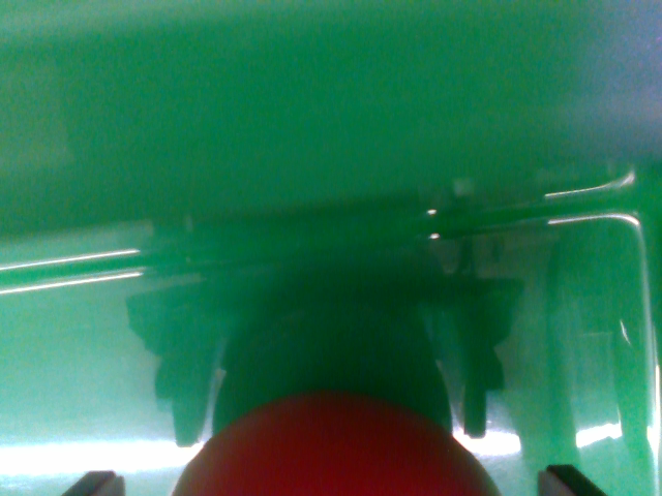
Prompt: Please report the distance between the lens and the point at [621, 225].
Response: I'd say 15.2 centimeters.

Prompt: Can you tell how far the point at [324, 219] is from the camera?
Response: Estimated at 15.2 centimeters.

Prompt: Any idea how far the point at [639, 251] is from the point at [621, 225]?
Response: Approximately 0.8 centimeters.

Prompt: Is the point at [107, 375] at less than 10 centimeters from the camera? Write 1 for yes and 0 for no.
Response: 0

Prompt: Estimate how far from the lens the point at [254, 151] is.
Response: Approximately 14.9 centimeters.

